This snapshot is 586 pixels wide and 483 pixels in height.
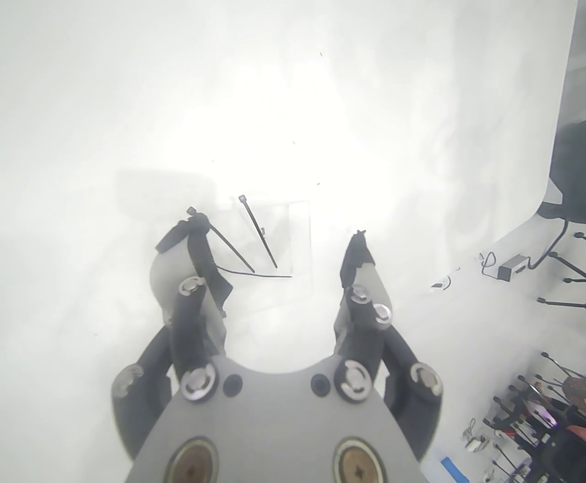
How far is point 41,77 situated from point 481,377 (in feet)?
11.344

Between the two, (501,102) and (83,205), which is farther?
(501,102)

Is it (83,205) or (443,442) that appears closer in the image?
(83,205)

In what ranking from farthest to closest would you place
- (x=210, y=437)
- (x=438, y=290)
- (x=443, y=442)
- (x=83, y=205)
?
(x=443, y=442), (x=438, y=290), (x=83, y=205), (x=210, y=437)

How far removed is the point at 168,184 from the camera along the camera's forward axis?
0.554ft

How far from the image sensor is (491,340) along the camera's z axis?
79.79 inches

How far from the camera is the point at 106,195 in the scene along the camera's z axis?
0.157 m

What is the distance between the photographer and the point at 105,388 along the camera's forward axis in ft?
0.633

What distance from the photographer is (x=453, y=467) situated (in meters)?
2.526

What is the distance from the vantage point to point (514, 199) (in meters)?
0.350

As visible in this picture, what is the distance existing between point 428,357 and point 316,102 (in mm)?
2236

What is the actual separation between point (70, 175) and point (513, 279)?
288.8 centimetres

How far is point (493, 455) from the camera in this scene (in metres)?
2.952

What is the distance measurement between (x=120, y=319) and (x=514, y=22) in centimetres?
55.0

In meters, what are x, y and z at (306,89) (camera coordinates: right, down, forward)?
(0.022, -0.138, 0.188)

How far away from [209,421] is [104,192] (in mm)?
177

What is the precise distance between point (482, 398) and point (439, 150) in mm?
3567

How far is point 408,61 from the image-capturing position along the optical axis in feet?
0.710

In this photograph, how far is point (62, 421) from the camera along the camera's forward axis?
0.614ft

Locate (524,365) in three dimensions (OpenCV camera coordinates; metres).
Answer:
(2.939, 1.525, 2.469)

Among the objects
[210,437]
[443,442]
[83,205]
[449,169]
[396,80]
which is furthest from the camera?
[443,442]

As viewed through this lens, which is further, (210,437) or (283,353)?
(283,353)

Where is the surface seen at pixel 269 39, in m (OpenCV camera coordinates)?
(-0.010, -0.165, 0.168)
